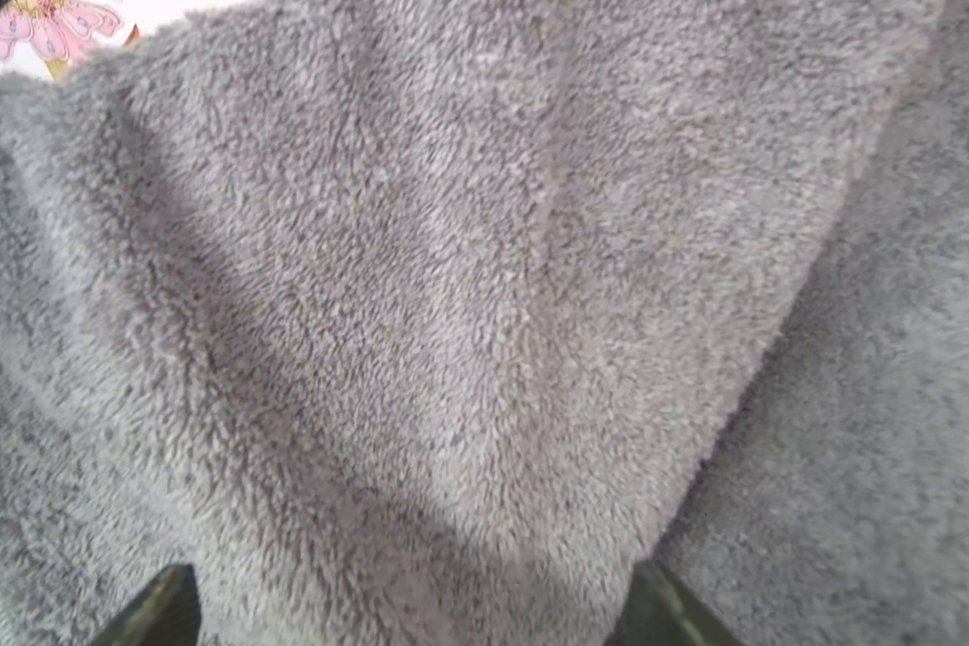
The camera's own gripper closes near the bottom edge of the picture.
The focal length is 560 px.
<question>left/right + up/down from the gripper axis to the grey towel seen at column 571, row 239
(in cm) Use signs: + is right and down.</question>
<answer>(3.6, -3.9)</answer>
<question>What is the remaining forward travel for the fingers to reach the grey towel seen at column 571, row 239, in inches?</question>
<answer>2.3</answer>
